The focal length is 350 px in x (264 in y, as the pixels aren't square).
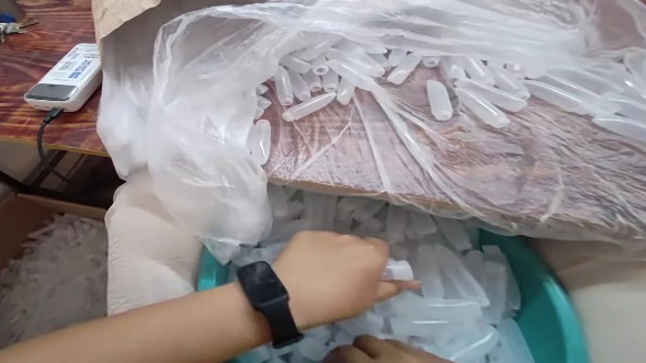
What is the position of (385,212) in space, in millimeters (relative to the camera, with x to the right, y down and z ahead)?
(61, 40, 423)

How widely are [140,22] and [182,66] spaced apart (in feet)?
0.45

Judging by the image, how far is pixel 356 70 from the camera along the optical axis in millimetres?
388

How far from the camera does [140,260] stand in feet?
1.06

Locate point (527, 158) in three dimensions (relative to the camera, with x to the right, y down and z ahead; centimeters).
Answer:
(17.0, -3.2, 36.2)

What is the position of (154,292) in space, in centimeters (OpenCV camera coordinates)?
(-15.5, 13.5, 32.5)

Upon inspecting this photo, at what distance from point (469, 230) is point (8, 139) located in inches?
20.49

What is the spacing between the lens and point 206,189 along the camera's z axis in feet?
0.92

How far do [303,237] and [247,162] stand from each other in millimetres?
100

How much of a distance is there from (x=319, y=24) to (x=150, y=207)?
0.27 metres

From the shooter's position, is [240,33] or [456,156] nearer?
[240,33]

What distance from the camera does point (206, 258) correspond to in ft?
1.10

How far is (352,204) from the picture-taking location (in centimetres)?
41.0

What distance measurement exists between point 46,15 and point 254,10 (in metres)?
0.52

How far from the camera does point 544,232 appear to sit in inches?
13.46

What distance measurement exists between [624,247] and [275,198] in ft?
0.88

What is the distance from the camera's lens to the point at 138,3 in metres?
0.25

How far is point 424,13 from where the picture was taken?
1.006 ft

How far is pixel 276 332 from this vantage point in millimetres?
263
